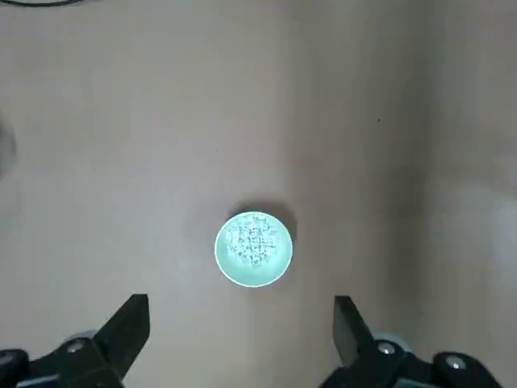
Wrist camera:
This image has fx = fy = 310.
Question: Under 20 cm from my fingertips to the pale green bowl near (237, 268)?
A: Yes
B: No
Answer: B

